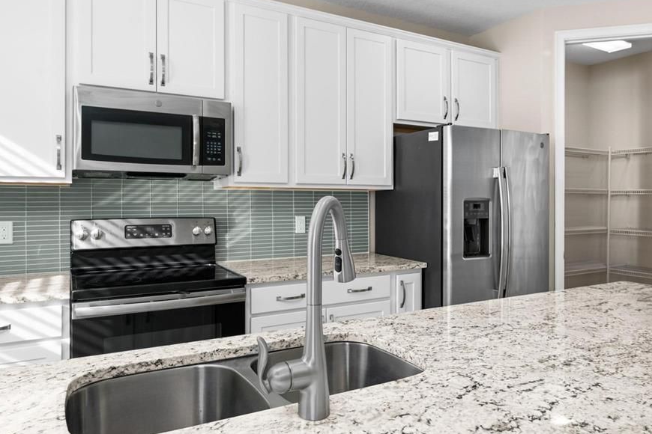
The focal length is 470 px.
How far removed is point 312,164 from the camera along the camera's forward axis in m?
2.84

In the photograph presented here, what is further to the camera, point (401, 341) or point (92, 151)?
point (92, 151)

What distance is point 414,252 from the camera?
302 centimetres

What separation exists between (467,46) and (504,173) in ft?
3.52

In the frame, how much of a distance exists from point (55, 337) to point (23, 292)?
0.23m

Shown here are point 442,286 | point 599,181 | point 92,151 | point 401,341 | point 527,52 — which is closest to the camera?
point 401,341

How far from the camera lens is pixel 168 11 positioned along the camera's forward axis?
244cm

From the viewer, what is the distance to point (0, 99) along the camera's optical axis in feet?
6.91

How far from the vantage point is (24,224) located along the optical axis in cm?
245

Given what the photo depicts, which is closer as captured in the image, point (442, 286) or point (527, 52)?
point (442, 286)

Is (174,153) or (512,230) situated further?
(512,230)

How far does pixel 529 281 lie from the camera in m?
3.07

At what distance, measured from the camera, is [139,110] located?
7.66 feet

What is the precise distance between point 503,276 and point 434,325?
1742 millimetres

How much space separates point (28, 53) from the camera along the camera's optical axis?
7.07 ft

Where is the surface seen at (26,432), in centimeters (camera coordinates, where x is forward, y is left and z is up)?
(74, 46, -33)

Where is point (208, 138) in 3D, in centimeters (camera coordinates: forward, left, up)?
(249, 61, 41)

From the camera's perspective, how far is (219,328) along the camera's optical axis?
2259 millimetres

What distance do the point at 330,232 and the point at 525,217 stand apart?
130cm

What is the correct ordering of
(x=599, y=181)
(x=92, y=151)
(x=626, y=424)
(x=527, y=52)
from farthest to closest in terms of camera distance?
(x=599, y=181), (x=527, y=52), (x=92, y=151), (x=626, y=424)

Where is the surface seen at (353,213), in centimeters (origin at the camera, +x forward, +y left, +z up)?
(339, -20, 2)

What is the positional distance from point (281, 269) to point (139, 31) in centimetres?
142

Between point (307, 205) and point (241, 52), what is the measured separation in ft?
3.52
